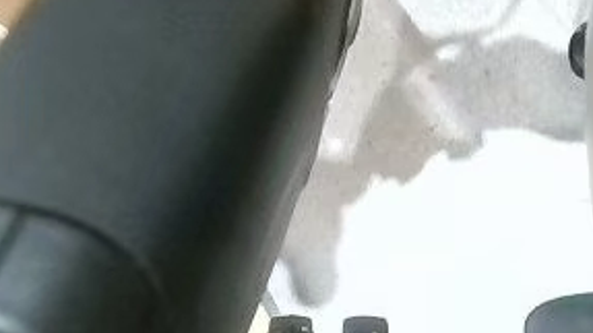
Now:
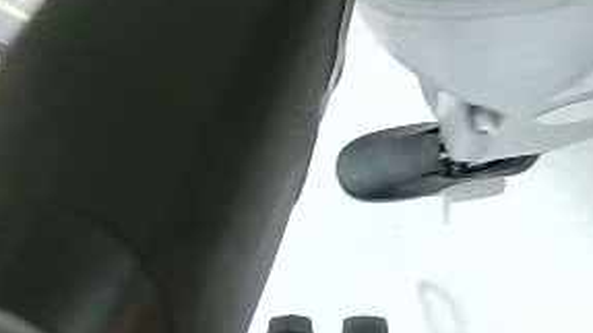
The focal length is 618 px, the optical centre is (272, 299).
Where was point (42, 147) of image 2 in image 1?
on the gripper
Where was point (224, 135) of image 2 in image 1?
on the gripper
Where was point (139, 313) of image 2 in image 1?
on the gripper
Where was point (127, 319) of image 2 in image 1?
on the gripper
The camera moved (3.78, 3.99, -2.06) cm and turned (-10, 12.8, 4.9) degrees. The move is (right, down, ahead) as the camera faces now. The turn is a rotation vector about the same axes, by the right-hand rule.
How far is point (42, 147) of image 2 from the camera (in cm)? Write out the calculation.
Match in image 1: it moves with the camera, so can't triangulate
Estimated depth ≈ 5.5 cm
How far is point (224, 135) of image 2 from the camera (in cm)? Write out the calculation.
Match in image 1: it moves with the camera, so can't triangulate
Estimated depth ≈ 6.1 cm
